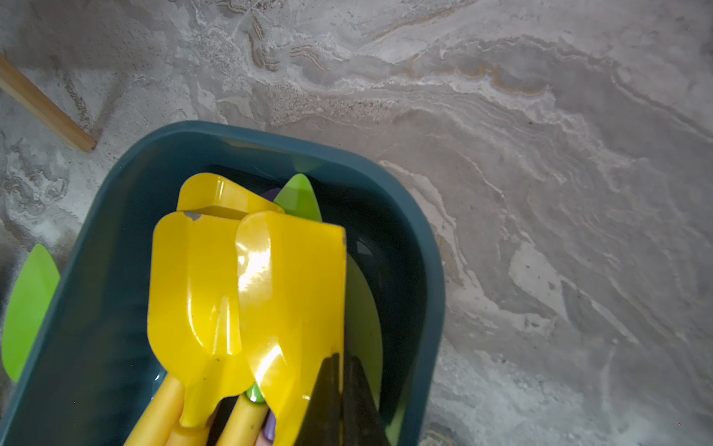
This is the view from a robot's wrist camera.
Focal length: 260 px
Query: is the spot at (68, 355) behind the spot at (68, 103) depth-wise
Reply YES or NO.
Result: NO
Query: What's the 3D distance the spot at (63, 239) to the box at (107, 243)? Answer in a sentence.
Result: I'd say 15.3 centimetres.
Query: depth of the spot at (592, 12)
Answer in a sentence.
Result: The depth is 15.9 centimetres.
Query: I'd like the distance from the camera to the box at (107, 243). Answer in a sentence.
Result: The box at (107, 243) sits about 12.3 centimetres away.
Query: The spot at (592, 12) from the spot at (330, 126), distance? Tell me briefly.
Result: Around 16.6 centimetres.
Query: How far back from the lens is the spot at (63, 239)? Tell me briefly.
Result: Approximately 20.8 centimetres.
